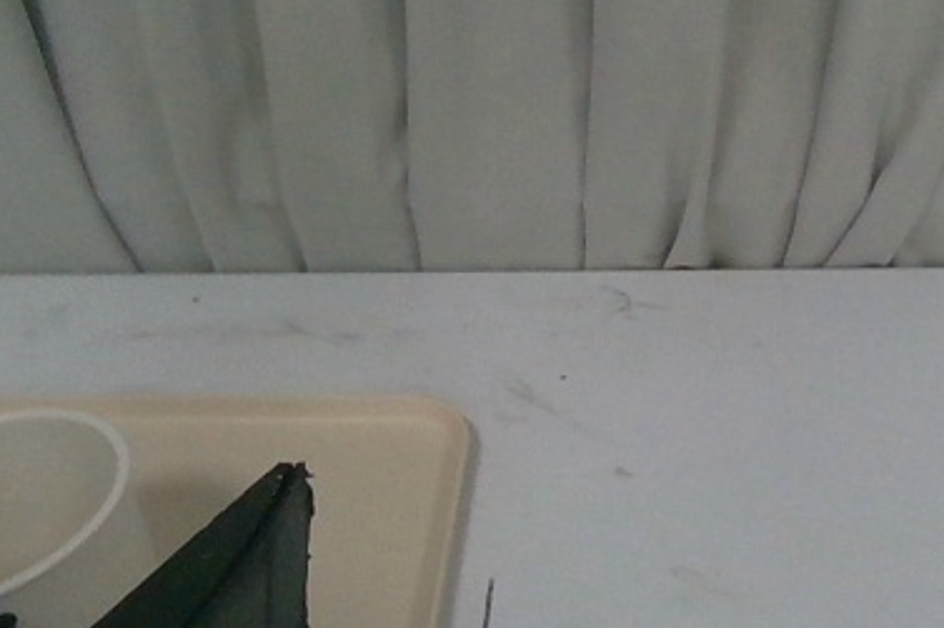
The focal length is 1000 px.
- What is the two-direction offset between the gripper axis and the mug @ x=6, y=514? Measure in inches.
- left 8.7in / down 7.6in
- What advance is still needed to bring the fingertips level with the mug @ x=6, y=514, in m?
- about 0.183m
